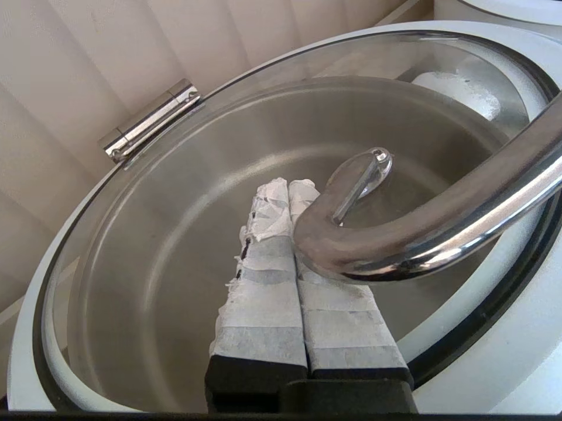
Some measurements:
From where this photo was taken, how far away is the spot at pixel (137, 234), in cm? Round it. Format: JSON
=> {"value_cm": 34}
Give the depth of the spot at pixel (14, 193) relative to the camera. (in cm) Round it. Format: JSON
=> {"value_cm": 38}
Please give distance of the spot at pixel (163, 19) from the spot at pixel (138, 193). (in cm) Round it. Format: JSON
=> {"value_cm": 18}
